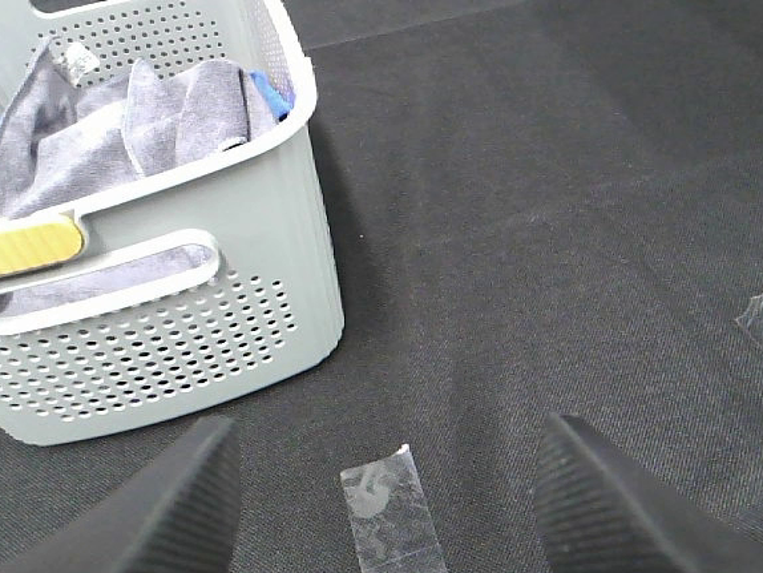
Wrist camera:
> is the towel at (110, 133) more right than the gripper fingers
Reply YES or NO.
NO
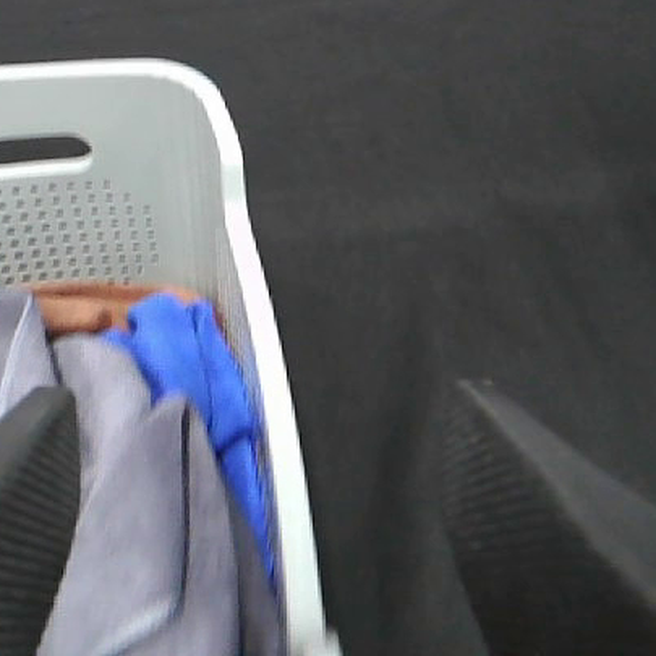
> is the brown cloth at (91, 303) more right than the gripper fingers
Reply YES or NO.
NO
